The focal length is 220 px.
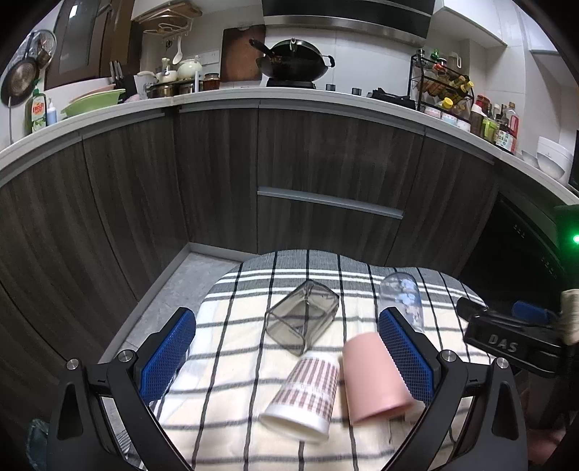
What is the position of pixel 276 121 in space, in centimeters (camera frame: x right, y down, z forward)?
(-3.8, -43.8, 70.0)

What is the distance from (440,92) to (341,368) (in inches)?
52.94

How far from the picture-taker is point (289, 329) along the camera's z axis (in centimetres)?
30.8

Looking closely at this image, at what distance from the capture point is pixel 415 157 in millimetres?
663

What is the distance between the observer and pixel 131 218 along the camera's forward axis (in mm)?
666

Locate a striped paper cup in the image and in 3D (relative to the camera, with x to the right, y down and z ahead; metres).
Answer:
(304, 396), at (0.016, 0.144, 0.176)

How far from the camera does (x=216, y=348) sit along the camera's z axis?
10.77 inches

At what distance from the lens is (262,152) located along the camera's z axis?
2.555 ft

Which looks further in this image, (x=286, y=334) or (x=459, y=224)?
(x=459, y=224)

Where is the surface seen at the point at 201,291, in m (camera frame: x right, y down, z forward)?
(-0.401, 0.215, 0.970)

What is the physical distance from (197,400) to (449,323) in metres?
0.429

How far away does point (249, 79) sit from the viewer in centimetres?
105.0

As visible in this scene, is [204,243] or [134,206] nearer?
[134,206]

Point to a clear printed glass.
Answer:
(401, 300)

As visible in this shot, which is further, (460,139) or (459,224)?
(459,224)

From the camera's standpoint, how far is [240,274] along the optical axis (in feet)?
1.316

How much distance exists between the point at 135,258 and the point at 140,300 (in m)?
0.192

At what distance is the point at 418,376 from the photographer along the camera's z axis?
0.063 metres

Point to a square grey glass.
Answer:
[302,320]

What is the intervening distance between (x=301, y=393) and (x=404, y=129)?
0.801m

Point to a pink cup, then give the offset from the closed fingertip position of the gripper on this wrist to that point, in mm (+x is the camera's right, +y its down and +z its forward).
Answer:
(372, 380), offset (91, 108, 60)

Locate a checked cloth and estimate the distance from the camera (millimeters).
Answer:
[224, 362], 258 millimeters
